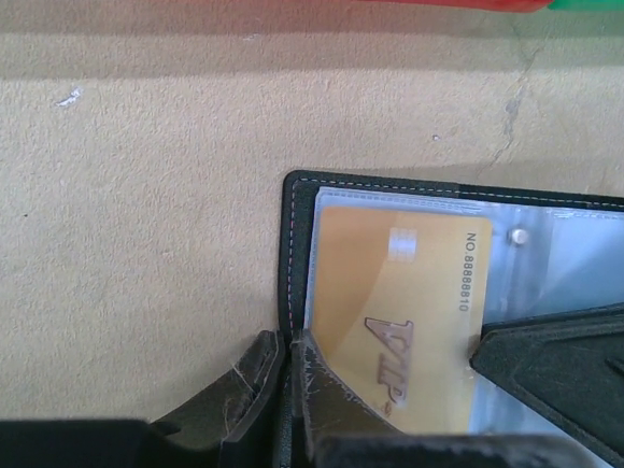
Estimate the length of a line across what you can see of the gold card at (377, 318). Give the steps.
Physical size ≈ 5.8 cm
Opposite edges: (312, 313), (480, 328)
Apparent size = √((480 − 312)² + (328 − 313)²) = 169 px
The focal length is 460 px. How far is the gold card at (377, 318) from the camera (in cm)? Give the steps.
Depth = focal length × physical size / apparent size = 460 × 5.8 / 169 = 15.8 cm
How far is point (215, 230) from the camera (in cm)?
14.2
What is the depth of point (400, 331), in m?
0.15
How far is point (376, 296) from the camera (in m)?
0.15
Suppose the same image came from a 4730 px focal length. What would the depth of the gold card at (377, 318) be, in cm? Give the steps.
Depth = focal length × physical size / apparent size = 4730 × 5.8 / 169 = 162.3 cm
